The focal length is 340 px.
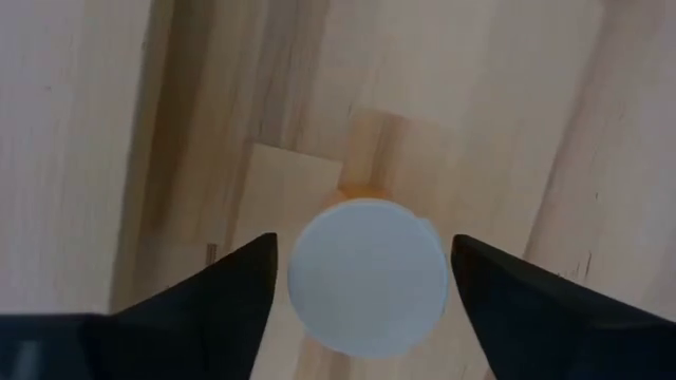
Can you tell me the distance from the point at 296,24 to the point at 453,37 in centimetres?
6.8

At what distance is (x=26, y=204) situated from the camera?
11.3 centimetres

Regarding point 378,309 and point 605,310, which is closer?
point 605,310

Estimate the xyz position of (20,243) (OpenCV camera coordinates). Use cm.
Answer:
(-10.9, 1.7, 11.5)

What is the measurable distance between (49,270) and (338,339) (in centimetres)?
10.3

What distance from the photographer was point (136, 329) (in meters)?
0.042

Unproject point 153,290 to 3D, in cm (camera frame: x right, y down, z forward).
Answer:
(-9.1, 4.7, 16.5)

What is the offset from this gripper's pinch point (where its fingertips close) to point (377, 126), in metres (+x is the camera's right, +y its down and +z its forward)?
(0.007, -0.049, 0.044)

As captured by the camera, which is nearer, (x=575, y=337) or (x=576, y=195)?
(x=575, y=337)

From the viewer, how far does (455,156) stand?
0.156 metres

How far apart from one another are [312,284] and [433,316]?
0.116ft

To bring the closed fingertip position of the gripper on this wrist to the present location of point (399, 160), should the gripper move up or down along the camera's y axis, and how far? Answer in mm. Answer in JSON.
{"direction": "up", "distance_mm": 34}

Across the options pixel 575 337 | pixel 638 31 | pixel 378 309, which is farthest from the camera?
pixel 638 31

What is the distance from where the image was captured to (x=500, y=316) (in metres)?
0.082

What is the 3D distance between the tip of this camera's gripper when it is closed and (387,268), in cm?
1.6

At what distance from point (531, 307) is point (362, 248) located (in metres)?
0.042

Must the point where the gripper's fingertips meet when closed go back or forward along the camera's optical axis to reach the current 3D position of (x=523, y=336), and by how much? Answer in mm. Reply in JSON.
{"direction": "back", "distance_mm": 36}

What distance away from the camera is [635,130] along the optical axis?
0.154 meters

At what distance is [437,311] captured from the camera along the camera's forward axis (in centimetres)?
9.5

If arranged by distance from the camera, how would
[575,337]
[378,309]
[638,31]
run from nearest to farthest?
[575,337], [378,309], [638,31]

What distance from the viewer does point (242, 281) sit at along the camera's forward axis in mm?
75

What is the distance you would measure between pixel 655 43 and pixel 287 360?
0.223 m

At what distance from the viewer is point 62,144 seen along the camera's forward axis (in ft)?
0.360

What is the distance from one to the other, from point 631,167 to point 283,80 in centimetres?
16.4

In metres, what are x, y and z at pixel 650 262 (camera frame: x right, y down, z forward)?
(0.150, 0.033, 0.163)

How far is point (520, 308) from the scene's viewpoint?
7.5 cm
